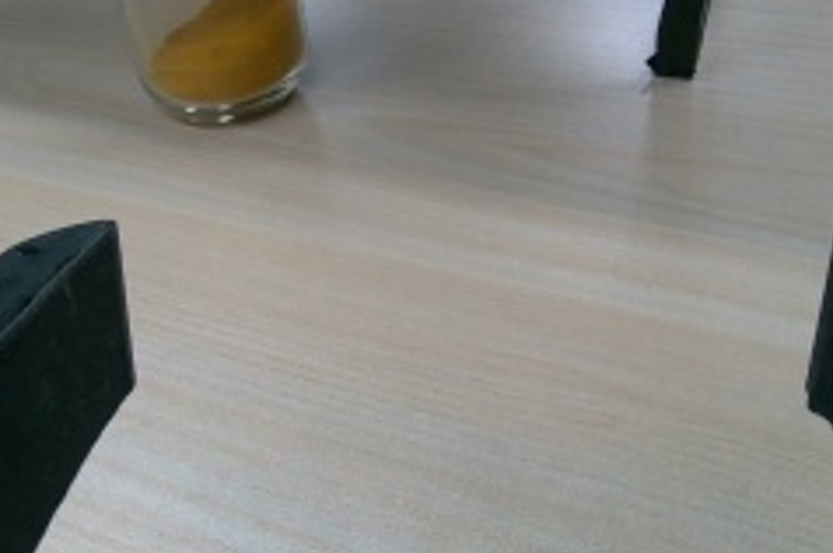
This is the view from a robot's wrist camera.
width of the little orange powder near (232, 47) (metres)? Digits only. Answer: 0.034
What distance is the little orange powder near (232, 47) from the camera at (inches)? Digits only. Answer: 10.6
